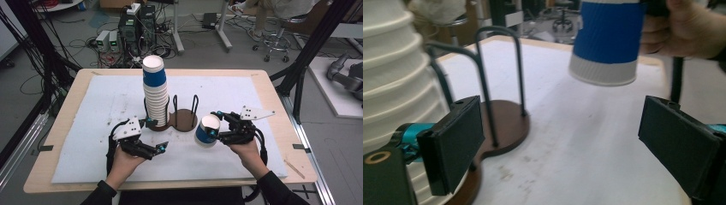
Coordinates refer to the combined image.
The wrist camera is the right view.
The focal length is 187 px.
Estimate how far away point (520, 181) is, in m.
0.199
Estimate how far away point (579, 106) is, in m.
0.313
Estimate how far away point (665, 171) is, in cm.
21.2
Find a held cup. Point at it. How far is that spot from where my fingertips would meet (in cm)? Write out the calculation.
Where the fingertips would meet: pixel (560, 114), depth ≈ 11.4 cm
Held cup: pixel (608, 40), depth ≈ 17.3 cm
Forward = object depth − fingertip depth = 17.3 − 11.4 = 5.9 cm
Right of the fingertips ≈ 5.0 cm
Down from the fingertips ≈ -6.5 cm
Distance = √(forward² + right² + down²) = √(5.9² + 5.0² + (-6.5)²) = 10.1 cm
